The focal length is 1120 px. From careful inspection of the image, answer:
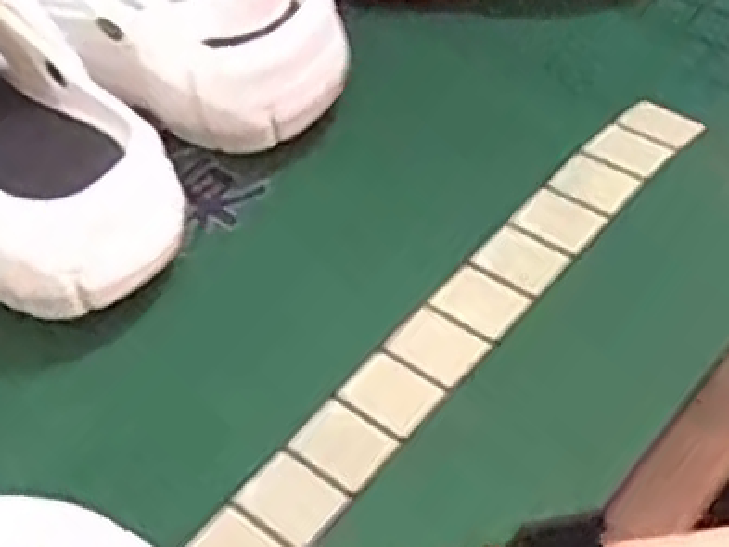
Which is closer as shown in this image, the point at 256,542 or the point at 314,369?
the point at 256,542

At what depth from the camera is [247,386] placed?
22.00 inches

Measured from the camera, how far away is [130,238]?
20.69 inches

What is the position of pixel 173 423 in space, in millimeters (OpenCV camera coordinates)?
(-90, 71, 545)

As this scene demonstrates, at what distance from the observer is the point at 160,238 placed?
1.766 ft

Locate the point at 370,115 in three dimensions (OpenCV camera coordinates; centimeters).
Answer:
(0.3, -8.5, 60.2)

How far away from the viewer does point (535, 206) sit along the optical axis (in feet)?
1.79

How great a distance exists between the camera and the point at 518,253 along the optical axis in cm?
53.0

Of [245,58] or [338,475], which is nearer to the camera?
[338,475]

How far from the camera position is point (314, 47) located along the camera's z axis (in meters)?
0.59

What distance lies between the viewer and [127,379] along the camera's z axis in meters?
0.54

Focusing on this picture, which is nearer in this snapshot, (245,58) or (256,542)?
(256,542)

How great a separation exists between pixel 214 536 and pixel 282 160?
20.9 centimetres

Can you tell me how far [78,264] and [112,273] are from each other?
0.02m

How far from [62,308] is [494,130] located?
248 mm

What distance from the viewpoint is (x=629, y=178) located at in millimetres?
554

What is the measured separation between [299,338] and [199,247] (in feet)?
0.22

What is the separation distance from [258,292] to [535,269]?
5.55 inches

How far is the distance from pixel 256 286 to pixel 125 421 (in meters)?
0.09

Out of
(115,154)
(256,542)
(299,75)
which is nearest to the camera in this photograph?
(256,542)

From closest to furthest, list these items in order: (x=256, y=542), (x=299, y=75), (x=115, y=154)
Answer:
(x=256, y=542) → (x=115, y=154) → (x=299, y=75)

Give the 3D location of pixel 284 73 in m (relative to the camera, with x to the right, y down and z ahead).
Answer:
(-0.041, -0.103, 0.575)

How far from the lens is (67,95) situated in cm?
55.5
